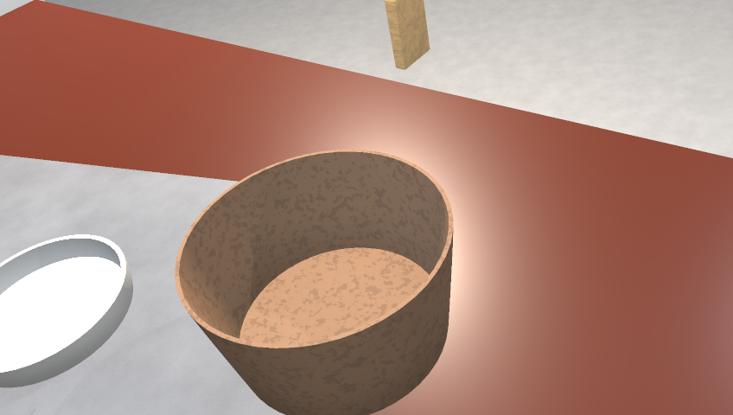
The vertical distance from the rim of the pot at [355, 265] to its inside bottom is 0.074 meters.
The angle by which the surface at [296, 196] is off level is 82 deg.
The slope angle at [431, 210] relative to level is 83 deg.
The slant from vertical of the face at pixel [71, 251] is 11 deg.
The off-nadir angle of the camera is 51 deg.
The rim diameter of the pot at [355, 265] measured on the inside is 0.147 meters.
